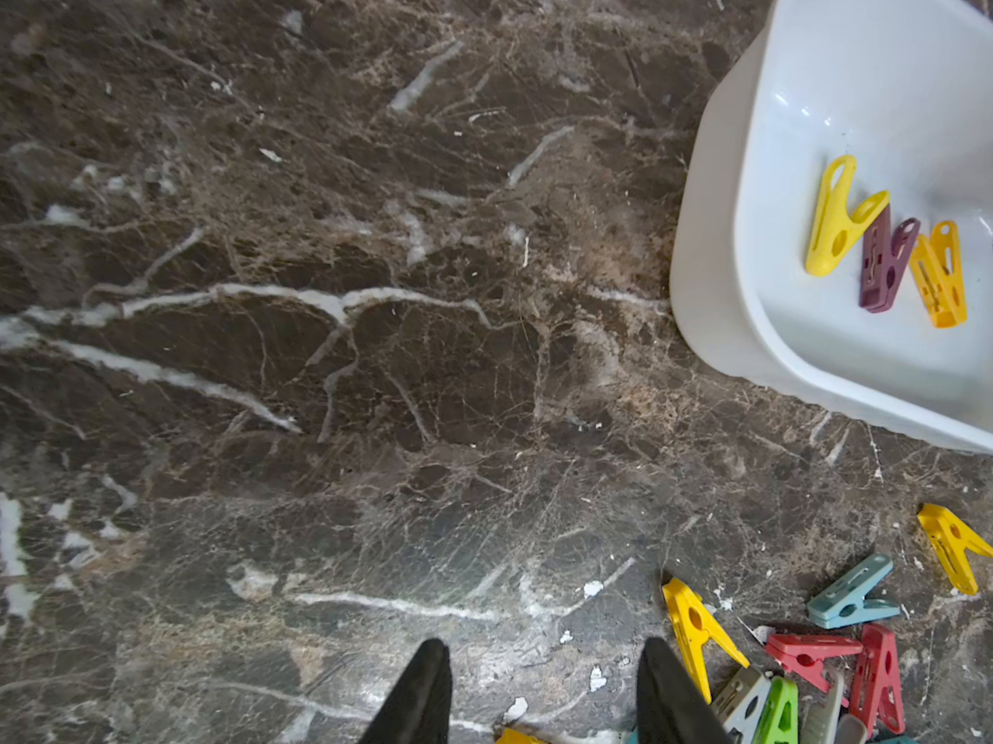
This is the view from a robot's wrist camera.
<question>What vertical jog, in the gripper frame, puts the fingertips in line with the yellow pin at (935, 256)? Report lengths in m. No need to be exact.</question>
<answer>up: 0.04 m</answer>
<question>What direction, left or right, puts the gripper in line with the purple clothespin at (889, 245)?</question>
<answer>right</answer>
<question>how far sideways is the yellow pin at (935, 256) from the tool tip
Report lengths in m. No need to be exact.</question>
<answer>right: 0.22 m</answer>
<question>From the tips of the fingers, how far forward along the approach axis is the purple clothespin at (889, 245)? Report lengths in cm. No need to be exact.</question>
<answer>19 cm</answer>
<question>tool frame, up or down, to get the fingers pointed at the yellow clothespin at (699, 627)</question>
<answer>down</answer>
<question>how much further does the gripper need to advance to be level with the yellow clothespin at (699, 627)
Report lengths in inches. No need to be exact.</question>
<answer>3 in</answer>
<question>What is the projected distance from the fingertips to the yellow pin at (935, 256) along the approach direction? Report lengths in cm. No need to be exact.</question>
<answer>20 cm</answer>
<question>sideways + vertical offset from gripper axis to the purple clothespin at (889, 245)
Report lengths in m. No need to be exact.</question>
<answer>right: 0.19 m / up: 0.05 m</answer>
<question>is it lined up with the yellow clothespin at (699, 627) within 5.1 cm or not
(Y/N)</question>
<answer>N</answer>
